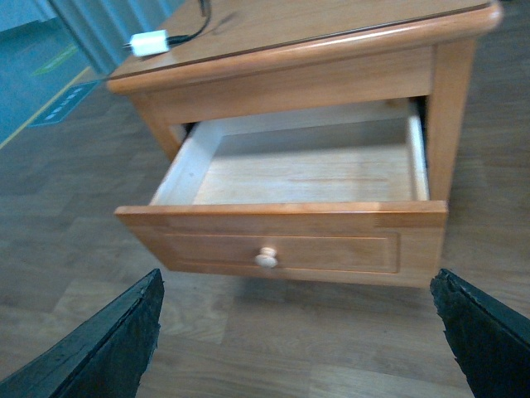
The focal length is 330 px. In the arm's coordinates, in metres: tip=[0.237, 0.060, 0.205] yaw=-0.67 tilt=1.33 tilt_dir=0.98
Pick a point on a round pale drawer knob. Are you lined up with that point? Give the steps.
Round pale drawer knob: at (266, 259)
Going straight down, the gripper lands: below the picture
Offset right in the picture: about -0.073 m
Offset up in the picture: about 0.166 m
Picture right, in the arm's axes = (cos(yaw), sin(yaw)) = (cos(-0.67), sin(-0.67)) = (0.784, -0.621)
Picture up, in the arm's axes = (-sin(yaw), cos(yaw)) = (0.621, 0.784)
Move = offset right * picture right + offset up * picture up = -0.073 * (0.784, -0.621) + 0.166 * (0.621, 0.784) = (0.046, 0.175) m
Goal = tip + move = (0.237, 0.060) + (0.046, 0.175) = (0.283, 0.235) m
Length of the move = sqrt(0.046^2 + 0.175^2) = 0.181 m
Lined up (within 0.02 m)? 0.181 >= 0.02, so no
